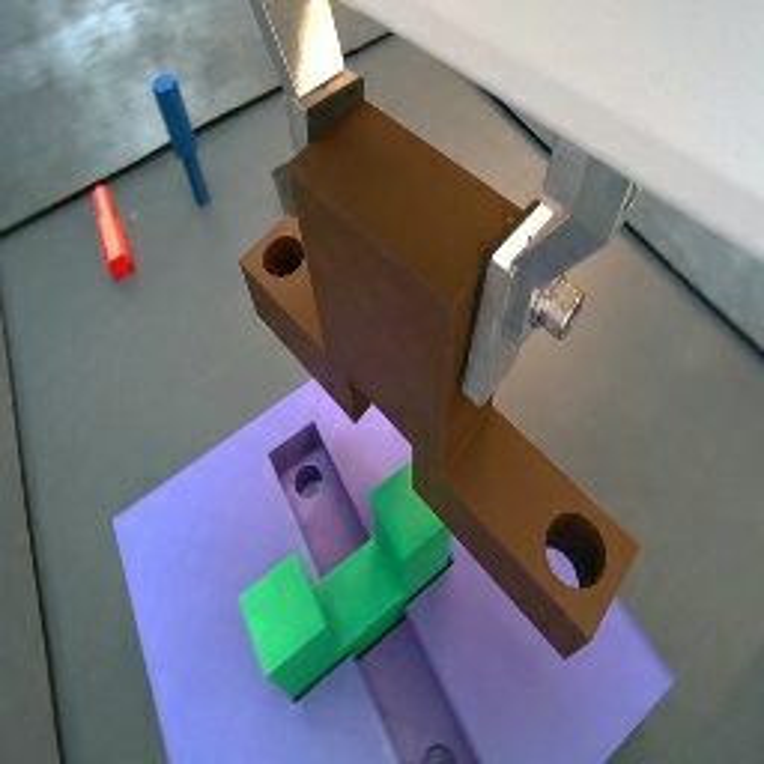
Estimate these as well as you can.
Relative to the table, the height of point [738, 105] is 0.287 m.
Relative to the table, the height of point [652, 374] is 0.000 m.
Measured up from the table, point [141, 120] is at 0.025 m.
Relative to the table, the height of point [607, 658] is 0.053 m.
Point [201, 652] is 0.054 m above the table.
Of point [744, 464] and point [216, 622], point [216, 622] is higher.
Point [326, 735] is 0.053 m above the table.
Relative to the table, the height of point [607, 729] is 0.053 m.
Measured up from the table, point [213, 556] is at 0.053 m.
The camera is 0.320 m above the table.
